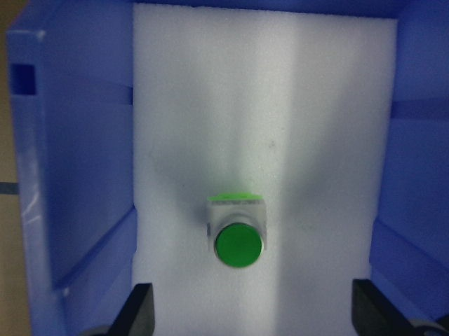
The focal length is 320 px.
how far is the button from the camera along each axis (x right, y down, z forward)? give three numbers in centimeters.
=> [0.6, 3.8, 18.4]
